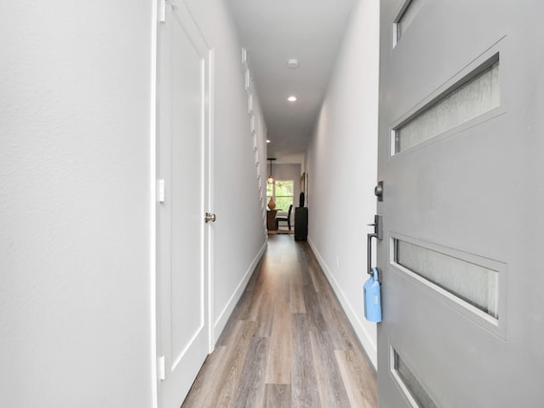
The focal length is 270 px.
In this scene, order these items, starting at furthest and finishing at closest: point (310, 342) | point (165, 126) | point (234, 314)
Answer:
point (234, 314) → point (310, 342) → point (165, 126)

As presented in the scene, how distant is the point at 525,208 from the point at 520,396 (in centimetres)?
34

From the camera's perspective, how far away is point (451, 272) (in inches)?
28.7

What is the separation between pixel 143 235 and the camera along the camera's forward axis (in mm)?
1037

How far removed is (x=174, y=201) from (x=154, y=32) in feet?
2.34

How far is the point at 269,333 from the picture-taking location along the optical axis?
6.98 ft

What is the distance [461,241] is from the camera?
2.14 feet

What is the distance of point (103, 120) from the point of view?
79 cm

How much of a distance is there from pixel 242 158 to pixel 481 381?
294cm

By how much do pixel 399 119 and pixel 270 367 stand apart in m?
1.55

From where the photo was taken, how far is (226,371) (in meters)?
1.65

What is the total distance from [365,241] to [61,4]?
184 centimetres

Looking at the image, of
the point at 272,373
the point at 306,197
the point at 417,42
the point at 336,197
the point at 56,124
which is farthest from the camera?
the point at 306,197

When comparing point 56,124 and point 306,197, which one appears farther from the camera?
point 306,197

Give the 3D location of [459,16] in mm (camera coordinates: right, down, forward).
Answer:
(443, -443, 644)

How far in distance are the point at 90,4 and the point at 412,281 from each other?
4.03ft

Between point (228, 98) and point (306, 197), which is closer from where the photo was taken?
point (228, 98)

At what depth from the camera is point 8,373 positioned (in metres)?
0.52

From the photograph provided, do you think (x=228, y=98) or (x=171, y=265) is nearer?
(x=171, y=265)

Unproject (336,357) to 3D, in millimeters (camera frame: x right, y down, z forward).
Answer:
(419, 1005, 1789)

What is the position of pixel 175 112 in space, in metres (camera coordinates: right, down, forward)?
(-0.48, -0.45, 1.36)

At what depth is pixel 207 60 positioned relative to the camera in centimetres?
188

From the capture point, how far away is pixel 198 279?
1691mm
